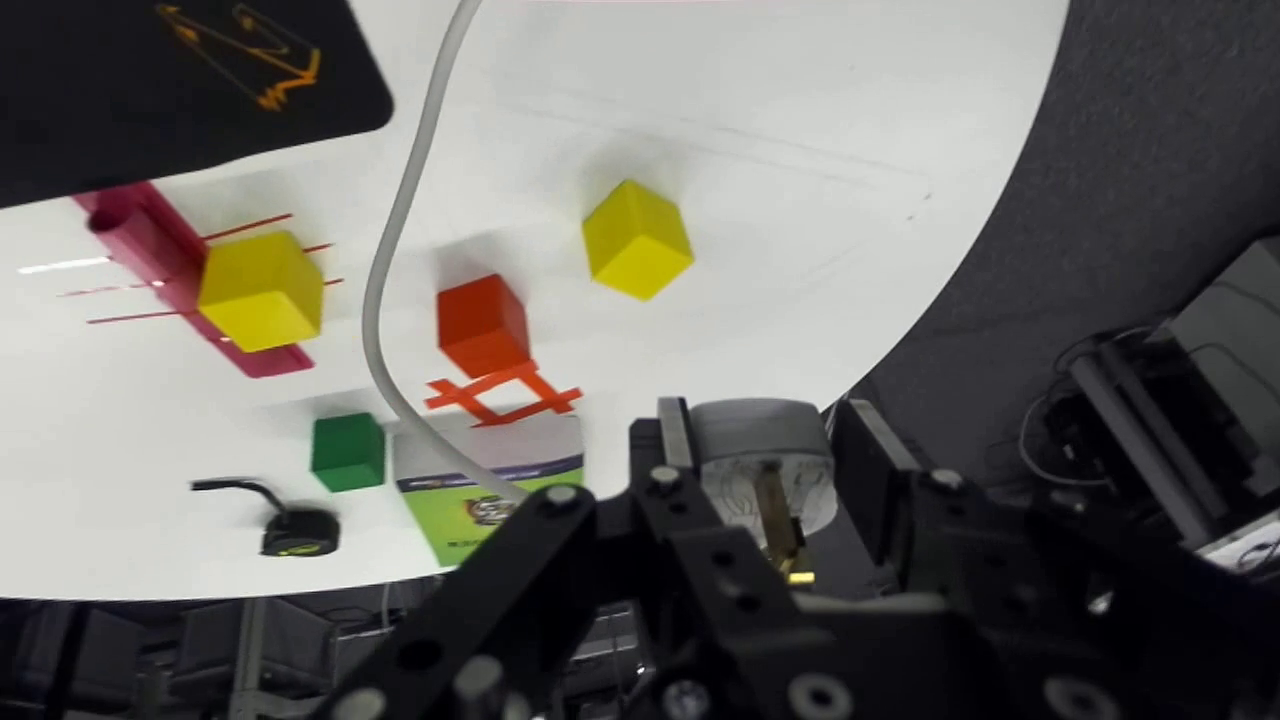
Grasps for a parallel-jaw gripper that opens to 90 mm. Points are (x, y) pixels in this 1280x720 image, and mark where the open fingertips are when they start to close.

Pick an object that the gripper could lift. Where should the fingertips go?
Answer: [[302, 459], [404, 446]]

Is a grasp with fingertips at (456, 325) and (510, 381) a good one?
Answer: No

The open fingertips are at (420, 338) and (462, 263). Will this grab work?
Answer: No

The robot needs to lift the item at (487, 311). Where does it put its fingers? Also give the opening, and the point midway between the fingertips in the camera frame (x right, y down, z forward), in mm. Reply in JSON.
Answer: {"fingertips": [[428, 334], [531, 297]], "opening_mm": 82, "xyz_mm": [-108, -31, 490]}

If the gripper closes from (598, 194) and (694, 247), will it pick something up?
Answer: Yes

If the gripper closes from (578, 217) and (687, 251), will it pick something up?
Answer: Yes

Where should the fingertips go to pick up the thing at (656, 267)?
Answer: [[567, 248], [701, 226]]

